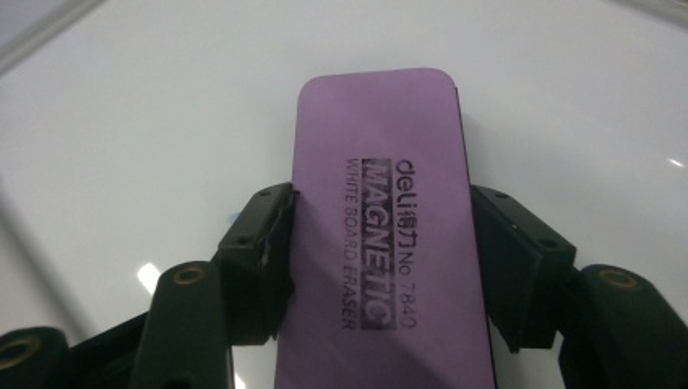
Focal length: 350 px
Check which of pixel (481, 224) and pixel (171, 224) is farther from the camera.
pixel (171, 224)
Check which of pixel (90, 41) and the purple whiteboard eraser at (385, 235) is farther from the camera.
pixel (90, 41)
Tell me how far into the scene pixel (437, 219) sits, measured from the camera.
3 inches
Tell me the distance between the camera and pixel (240, 315).
3 inches
Tell me the distance from the viewpoint to pixel (297, 263).
3 inches
So is pixel (294, 342) further from the camera than 1 inch, would you say?
yep
